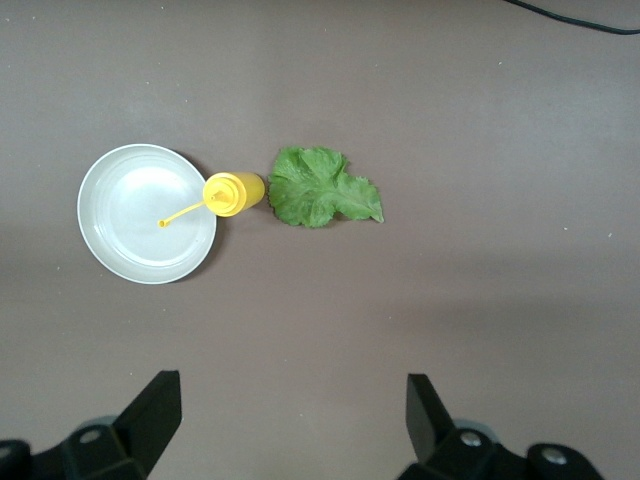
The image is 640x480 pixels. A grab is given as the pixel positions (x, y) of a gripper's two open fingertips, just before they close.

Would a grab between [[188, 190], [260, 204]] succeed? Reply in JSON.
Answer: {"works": true}

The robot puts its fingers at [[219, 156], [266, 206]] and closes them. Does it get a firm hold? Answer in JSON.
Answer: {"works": false, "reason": "slips"}

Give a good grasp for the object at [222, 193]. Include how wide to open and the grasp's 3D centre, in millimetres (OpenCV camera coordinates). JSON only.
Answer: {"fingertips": [[201, 172], [246, 223]], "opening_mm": 75, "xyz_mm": [-110, -49, 432]}

